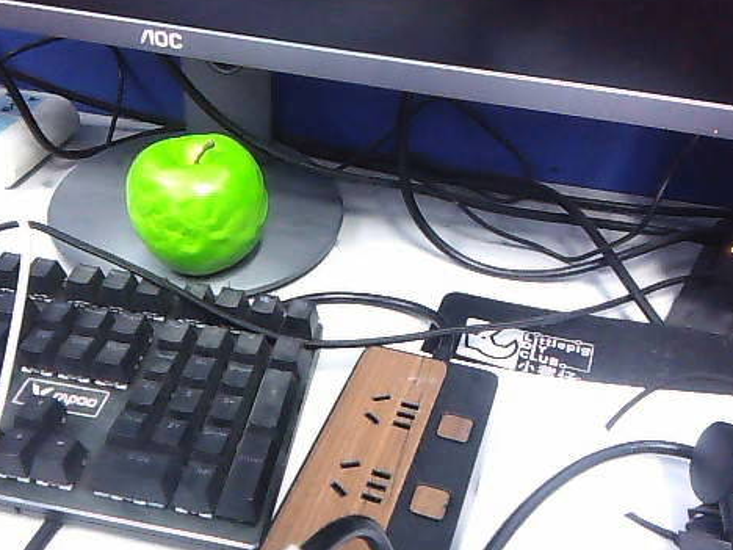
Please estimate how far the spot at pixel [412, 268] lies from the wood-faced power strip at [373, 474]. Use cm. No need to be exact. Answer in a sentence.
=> Going straight from the spot at pixel [412, 268] to the wood-faced power strip at [373, 474] covers 19 cm.
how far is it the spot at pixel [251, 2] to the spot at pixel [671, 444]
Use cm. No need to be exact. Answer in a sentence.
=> The segment joining the spot at pixel [251, 2] and the spot at pixel [671, 444] has a length of 30 cm.
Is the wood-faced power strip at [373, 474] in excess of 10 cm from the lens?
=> yes
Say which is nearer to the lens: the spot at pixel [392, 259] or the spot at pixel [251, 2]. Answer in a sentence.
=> Of the spot at pixel [392, 259] and the spot at pixel [251, 2], nearest the camera position is the spot at pixel [251, 2].
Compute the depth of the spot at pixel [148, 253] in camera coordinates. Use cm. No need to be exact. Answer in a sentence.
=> Seen from the camera, the spot at pixel [148, 253] lies at a depth of 43 cm.
